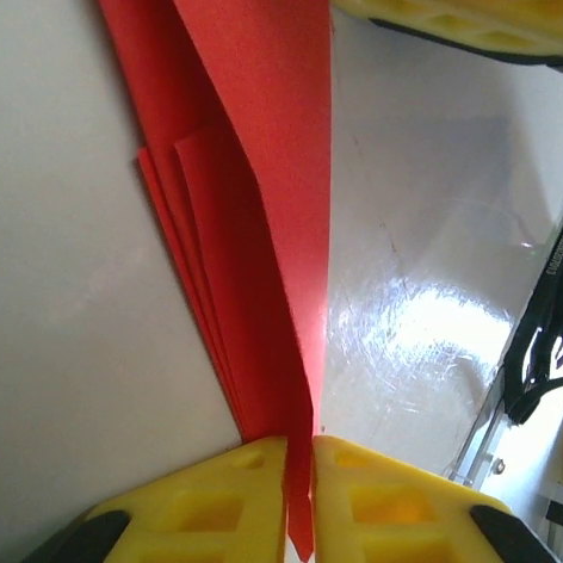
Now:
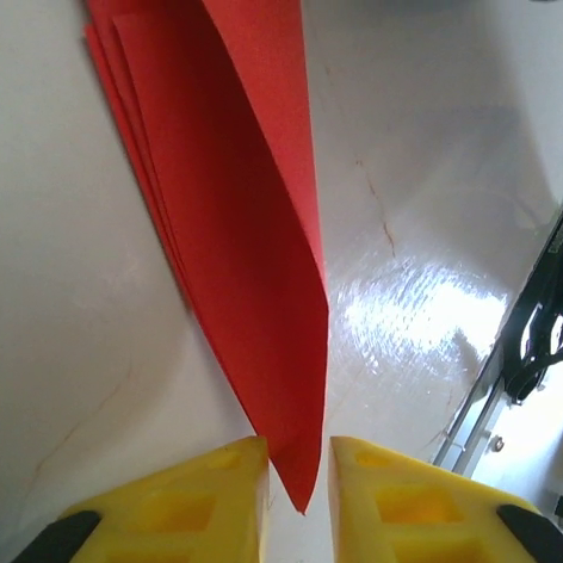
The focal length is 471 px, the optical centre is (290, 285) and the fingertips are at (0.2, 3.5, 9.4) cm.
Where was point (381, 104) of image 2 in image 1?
[403, 164]
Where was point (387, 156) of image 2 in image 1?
[408, 215]
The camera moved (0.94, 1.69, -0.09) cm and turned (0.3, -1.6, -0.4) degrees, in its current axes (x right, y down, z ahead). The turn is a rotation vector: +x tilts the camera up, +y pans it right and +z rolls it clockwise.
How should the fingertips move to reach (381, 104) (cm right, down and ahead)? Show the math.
Same point in image 1: (403, 164)
Lens distortion: small
Corrected for the turn = (403, 164) rotated by (-0.3, 1.6, 0.4) degrees = (418, 167)
Parallax in y = 167 - 104 = 63 px
Pixels from centre = 167 - 285 = -118 px
Depth = (focal length * move down - pixels from centre * move ahead) / parallax = (471 * 1.69 - (-118) * (-0.09)) / 63 = (795.99 - 10.62) / 63 = 785.37 / 63 = 12.5 cm
Right of the camera = (x - centre x) * depth / focal length = (381 - 290) * 12.5 / 471 = 2.4 cm
Down from the camera = (y - centre y) * depth / focal length = (104 - 285) * 12.5 / 471 = -4.8 cm
Offset = (right, down, depth) - fingertips = (2.4, -4.8, 12.5) - (0.2, 3.5, 9.4) = (2.2, -8.3, 3.1) cm
Between the fingers? no
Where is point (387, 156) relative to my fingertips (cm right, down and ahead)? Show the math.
Same point in image 1: (408, 215)
Lens distortion: small
Corrected for the turn = (408, 215) rotated by (-0.3, 1.6, 0.4) degrees = (422, 218)
Parallax in y = 218 - 156 = 62 px
Pixels from centre = 218 - 285 = -67 px
Depth = (focal length * move down - pixels from centre * move ahead) / parallax = (471 * 1.69 - (-67) * (-0.09)) / 62 = (795.99 - 6.03) / 62 = 789.96 / 62 = 12.7 cm
Right of the camera = (x - centre x) * depth / focal length = (387 - 290) * 12.7 / 471 = 2.6 cm
Down from the camera = (y - centre y) * depth / focal length = (156 - 285) * 12.7 / 471 = -3.5 cm
Offset = (right, down, depth) - fingertips = (2.6, -3.5, 12.7) - (0.2, 3.5, 9.4) = (2.4, -7.0, 3.3) cm
Between the fingers? no
